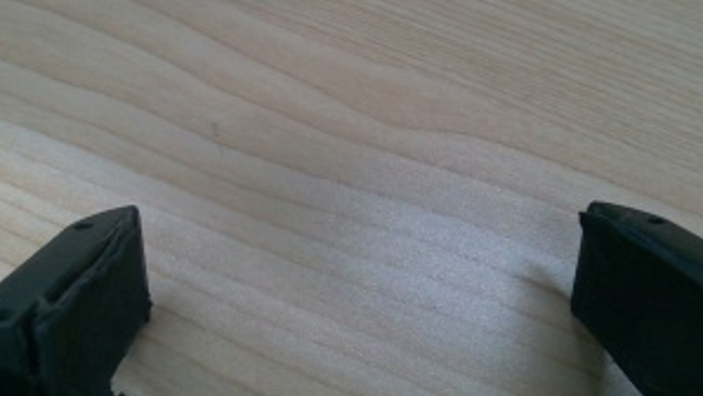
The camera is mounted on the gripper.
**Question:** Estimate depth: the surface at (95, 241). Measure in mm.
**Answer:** ~70 mm.

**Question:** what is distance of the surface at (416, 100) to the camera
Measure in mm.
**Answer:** ~126 mm.

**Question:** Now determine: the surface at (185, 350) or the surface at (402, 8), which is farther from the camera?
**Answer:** The surface at (402, 8).

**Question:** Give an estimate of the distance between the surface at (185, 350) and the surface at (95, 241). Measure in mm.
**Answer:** ~34 mm.

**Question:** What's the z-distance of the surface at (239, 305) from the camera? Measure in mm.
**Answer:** ~100 mm.

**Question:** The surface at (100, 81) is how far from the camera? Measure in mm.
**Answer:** ~123 mm.

